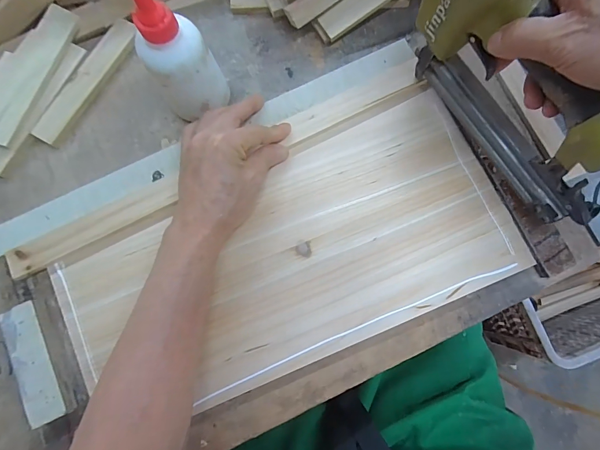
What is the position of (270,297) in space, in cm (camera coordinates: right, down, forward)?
(-2.6, 6.9, 33.6)

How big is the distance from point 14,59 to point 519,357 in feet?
3.97

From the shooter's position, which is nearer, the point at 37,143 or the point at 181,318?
the point at 181,318

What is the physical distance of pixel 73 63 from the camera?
0.40 metres

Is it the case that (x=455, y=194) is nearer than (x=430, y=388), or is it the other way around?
(x=455, y=194)

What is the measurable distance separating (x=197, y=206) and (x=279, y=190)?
0.09 m

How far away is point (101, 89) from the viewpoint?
39.8 centimetres

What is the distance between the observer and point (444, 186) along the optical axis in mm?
352

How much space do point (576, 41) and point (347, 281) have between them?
25.0 cm

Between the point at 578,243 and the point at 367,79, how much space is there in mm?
282

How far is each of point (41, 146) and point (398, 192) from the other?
1.208ft

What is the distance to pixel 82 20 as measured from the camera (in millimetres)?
401

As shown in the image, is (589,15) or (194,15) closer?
(589,15)

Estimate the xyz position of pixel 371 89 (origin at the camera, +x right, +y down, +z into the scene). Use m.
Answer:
(0.079, -0.146, 0.371)

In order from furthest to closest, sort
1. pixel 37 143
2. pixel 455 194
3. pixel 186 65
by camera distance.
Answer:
pixel 37 143 → pixel 455 194 → pixel 186 65

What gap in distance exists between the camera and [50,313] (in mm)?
351

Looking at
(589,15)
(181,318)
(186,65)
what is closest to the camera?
(589,15)

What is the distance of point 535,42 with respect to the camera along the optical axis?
8.12 inches

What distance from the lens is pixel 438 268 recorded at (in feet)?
1.10

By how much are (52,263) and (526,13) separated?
1.445 ft

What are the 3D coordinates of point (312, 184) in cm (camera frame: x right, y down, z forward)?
(1.5, -4.1, 35.4)

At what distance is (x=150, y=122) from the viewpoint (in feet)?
1.28

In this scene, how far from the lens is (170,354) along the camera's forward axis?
0.845ft
